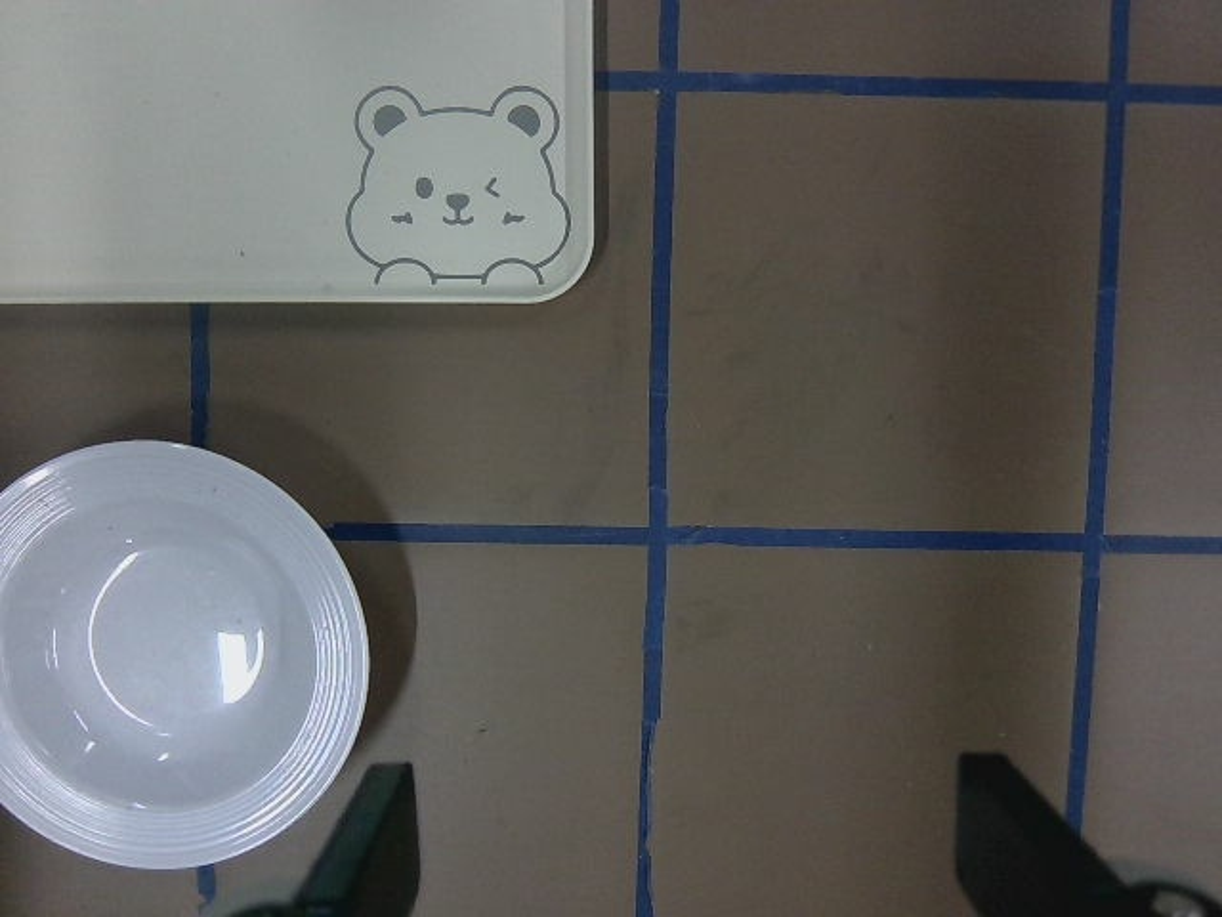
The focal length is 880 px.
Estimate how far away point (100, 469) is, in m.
0.44
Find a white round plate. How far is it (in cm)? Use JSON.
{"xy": [161, 648], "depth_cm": 47.3}
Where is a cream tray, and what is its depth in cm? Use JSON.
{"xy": [230, 153], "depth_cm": 45.6}
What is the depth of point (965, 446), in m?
0.48
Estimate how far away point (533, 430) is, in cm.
47.2
